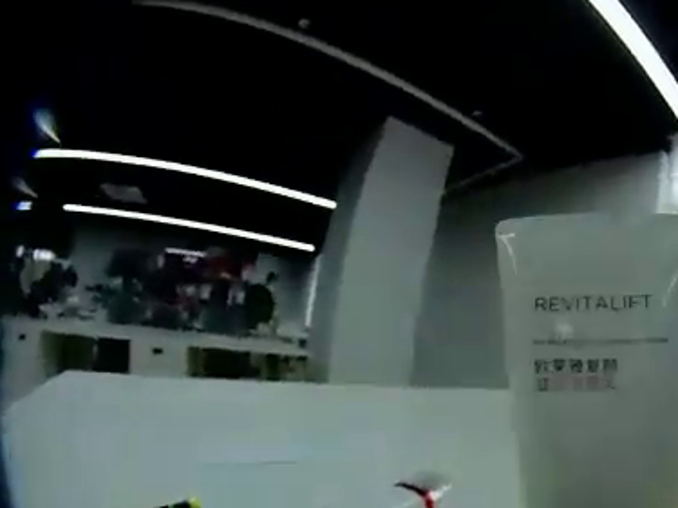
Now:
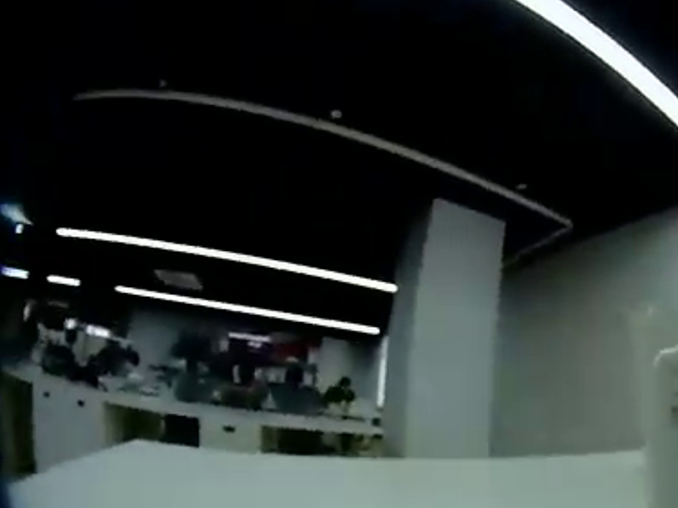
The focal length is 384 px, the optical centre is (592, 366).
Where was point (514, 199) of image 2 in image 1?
[467, 125]
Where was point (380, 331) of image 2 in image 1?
[315, 249]
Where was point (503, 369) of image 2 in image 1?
[433, 297]
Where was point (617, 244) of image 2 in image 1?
[564, 184]
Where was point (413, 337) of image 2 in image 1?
[346, 258]
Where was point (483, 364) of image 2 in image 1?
[413, 290]
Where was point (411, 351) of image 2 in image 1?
[343, 273]
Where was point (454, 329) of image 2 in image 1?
[388, 252]
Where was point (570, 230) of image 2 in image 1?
[519, 163]
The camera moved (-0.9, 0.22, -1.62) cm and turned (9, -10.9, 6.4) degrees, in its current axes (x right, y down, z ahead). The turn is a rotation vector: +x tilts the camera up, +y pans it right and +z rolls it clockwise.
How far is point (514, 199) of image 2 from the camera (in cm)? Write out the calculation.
In image 1: (467, 125)
Lens distortion: too large to triangulate
Estimated depth ~ 289.6 cm
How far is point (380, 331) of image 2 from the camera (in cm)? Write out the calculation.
In image 1: (315, 249)
Lens distortion: too large to triangulate
Estimated depth ~ 471.9 cm
